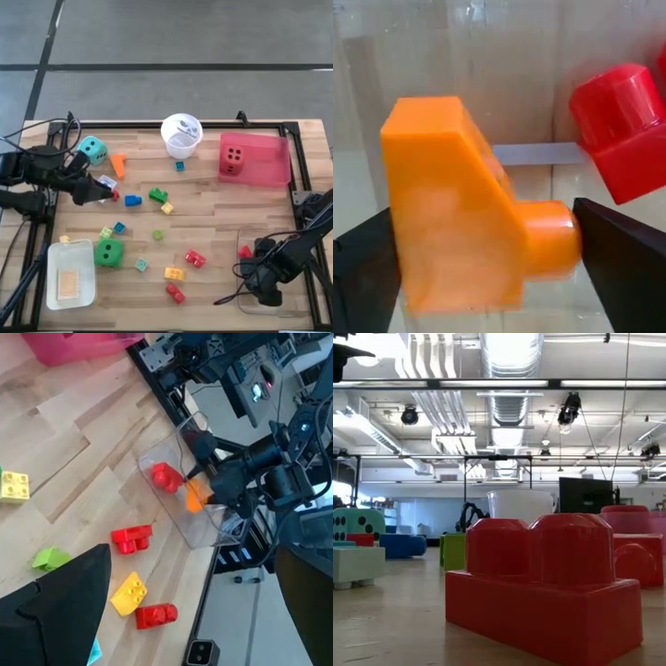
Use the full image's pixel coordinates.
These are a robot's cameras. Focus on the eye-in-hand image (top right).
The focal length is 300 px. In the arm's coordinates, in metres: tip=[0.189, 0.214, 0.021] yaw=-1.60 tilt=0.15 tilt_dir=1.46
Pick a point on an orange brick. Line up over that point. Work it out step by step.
Orange brick: at (444, 204)
Spot straight below the gripper: (501, 216)
Gap right in the image ≈ -0.014 m
Gap up in the image ≈ 0.019 m
Image right, in the arm's axes = (cos(yaw), sin(yaw)) = (cos(-1.60), sin(-1.60)) = (-0.029, -1.000)
Image up, in the arm's axes = (-sin(yaw), cos(yaw)) = (1.000, -0.029)
Move = gap right · image right + gap up · image up = -0.014 · (-0.029, -1.000) + 0.019 · (1.000, -0.029) = (0.019, 0.013) m
Goal = tip + move = (0.189, 0.214) + (0.019, 0.013) = (0.208, 0.227) m
Distance to move = √(0.019² + 0.013²) = 0.023 m
Lined up before moving (within 0.02 m)? 0.023 ≥ 0.02, so no
